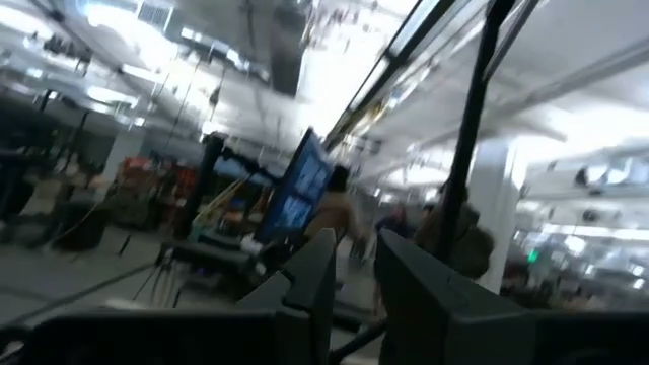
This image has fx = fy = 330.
farther item, the spot at pixel <120, 289> vs the spot at pixel <283, 49>: the spot at pixel <283, 49>
the spot at pixel <578, 237> / the spot at pixel <120, 289> distance: 5.22m
camera-to-spot at pixel <82, 260> distance: 3.27m
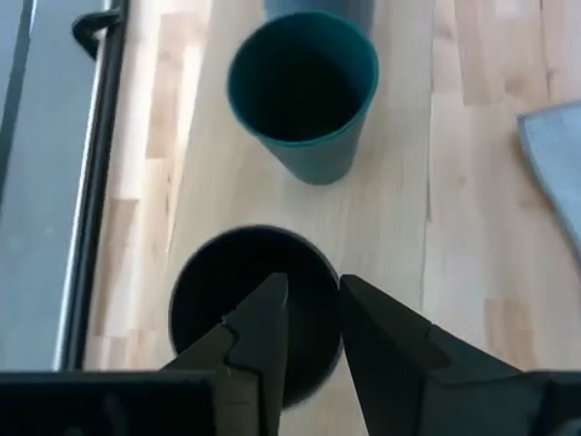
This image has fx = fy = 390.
farther item, the spot at pixel <249, 51> vs the spot at pixel <103, 344>: the spot at pixel <103, 344>
the spot at pixel <162, 136> / the spot at pixel <442, 321> distance: 0.40m
camera-to-spot at pixel <309, 116> distance: 0.29m
